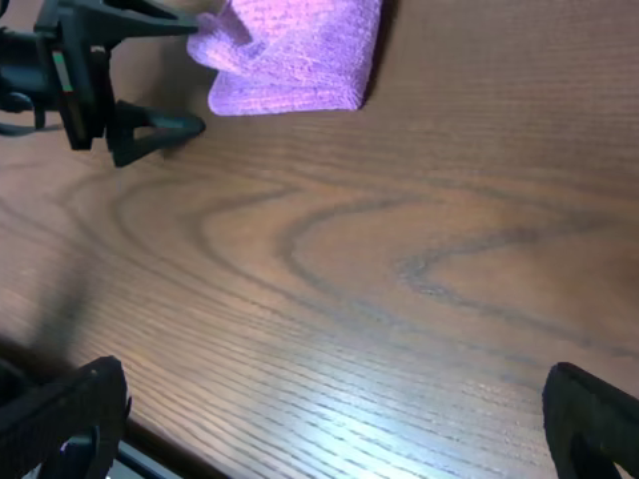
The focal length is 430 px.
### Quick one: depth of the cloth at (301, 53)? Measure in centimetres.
30.9 centimetres.

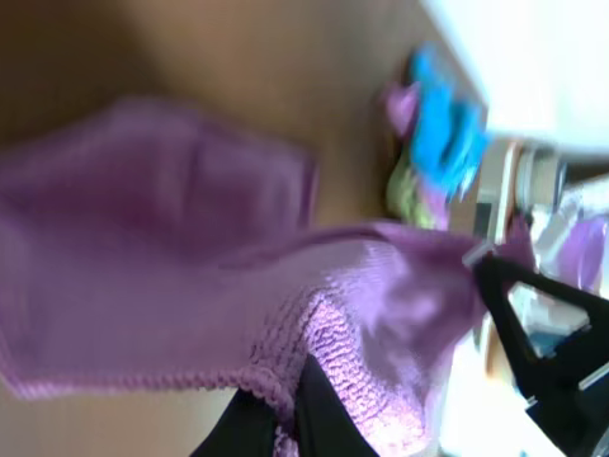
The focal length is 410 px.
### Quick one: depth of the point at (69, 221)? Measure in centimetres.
20.5 centimetres.

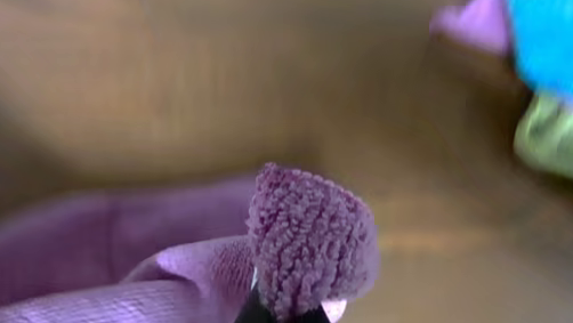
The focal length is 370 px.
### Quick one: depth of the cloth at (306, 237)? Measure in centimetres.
7.8 centimetres.

